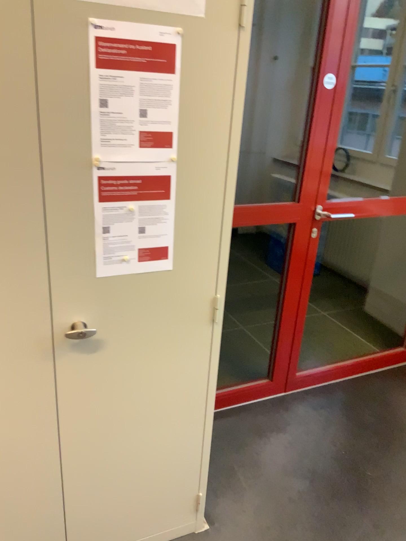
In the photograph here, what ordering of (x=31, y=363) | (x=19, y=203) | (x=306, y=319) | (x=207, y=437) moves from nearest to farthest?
(x=19, y=203), (x=31, y=363), (x=207, y=437), (x=306, y=319)

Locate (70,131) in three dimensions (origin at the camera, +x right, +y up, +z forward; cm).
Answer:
(-30, 30, 102)

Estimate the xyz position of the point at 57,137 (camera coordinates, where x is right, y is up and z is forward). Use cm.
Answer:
(-32, 28, 101)

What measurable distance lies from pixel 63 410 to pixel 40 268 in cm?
44

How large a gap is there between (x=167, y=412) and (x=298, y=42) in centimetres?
431

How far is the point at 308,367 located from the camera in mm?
2787

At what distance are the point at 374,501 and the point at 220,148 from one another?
1.64 meters

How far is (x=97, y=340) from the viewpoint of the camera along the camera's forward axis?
125cm

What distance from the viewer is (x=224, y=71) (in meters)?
1.11

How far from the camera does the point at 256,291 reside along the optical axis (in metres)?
3.84

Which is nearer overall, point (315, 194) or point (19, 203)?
point (19, 203)

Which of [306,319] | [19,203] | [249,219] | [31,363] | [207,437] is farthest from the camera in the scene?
[306,319]

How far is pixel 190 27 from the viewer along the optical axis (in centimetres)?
103

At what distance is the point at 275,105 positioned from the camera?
4.81 meters

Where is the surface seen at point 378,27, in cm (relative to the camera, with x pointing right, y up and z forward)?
(141, 190, 362)

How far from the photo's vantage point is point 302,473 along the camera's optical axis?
2.02m

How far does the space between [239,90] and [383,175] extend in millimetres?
2945

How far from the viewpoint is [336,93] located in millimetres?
1948

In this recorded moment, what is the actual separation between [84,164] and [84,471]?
941 mm

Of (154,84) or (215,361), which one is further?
(215,361)

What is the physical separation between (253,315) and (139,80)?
102 inches

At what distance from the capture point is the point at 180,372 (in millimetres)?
1407
